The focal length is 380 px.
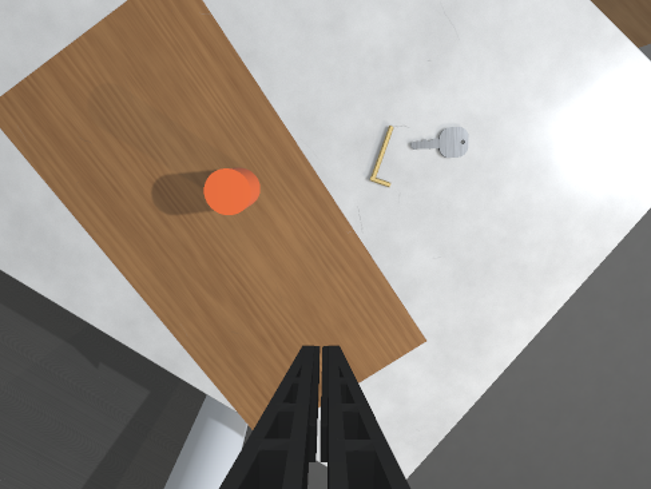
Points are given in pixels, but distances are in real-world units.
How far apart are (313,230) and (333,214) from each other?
0.025 m

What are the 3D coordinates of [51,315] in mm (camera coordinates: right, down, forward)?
(-562, 147, 790)

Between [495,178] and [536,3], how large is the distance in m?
0.152

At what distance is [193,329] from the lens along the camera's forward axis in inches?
15.12

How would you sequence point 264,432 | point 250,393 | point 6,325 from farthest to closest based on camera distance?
point 6,325
point 250,393
point 264,432

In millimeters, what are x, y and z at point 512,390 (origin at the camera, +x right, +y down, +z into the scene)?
(644, 504, 1298)

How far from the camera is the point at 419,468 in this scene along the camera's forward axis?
1.351 m

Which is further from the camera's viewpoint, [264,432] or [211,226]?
[211,226]

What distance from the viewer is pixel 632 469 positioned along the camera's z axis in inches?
54.46

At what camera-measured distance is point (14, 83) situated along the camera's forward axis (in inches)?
13.09

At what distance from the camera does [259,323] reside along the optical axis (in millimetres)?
385

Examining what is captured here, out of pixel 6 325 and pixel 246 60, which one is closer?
pixel 246 60

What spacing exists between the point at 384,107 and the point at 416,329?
221mm

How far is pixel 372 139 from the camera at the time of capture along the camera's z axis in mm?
351

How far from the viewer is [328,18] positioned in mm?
329

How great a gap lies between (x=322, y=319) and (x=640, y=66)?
14.95 inches

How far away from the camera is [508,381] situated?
129.0cm
